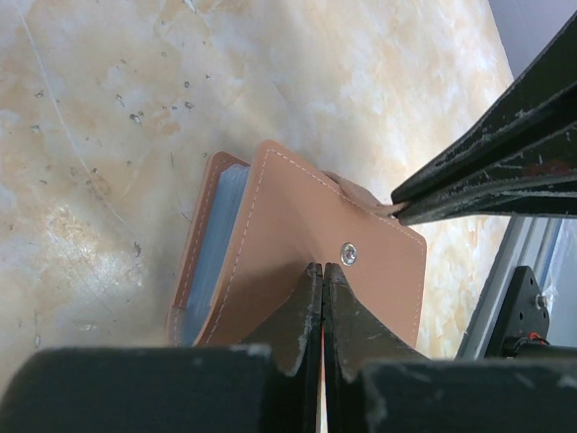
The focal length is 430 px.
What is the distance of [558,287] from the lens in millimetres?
419

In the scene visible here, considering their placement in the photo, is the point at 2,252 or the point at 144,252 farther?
the point at 144,252

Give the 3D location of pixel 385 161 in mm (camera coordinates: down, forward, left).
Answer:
(-31, 237, -55)

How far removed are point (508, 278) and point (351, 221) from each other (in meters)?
0.229

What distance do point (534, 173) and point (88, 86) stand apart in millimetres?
132

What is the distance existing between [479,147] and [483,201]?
2.8cm

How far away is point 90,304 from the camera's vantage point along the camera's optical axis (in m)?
0.128

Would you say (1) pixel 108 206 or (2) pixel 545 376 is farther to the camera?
(1) pixel 108 206

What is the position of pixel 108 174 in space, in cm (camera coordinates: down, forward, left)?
(-1.3, 13.6, 5.5)

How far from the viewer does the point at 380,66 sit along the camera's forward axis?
0.800 ft

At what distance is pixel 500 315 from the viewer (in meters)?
0.311

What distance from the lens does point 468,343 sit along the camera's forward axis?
28.3 centimetres

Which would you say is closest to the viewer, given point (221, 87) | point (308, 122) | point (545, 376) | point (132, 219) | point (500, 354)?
point (545, 376)

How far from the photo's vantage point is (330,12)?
21.7 centimetres

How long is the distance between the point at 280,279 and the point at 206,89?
77mm

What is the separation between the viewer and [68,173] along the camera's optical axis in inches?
5.05

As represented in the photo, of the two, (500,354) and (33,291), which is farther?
(500,354)

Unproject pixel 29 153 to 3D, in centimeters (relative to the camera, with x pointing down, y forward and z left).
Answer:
(-1.7, 12.2, 7.1)

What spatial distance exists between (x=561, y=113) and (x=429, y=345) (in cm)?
17.9

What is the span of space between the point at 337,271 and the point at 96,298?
0.237 feet

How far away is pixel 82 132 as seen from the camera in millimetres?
132

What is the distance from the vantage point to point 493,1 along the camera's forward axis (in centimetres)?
40.6

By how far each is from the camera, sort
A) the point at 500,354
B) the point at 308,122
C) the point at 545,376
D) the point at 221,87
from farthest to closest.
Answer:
1. the point at 500,354
2. the point at 308,122
3. the point at 221,87
4. the point at 545,376
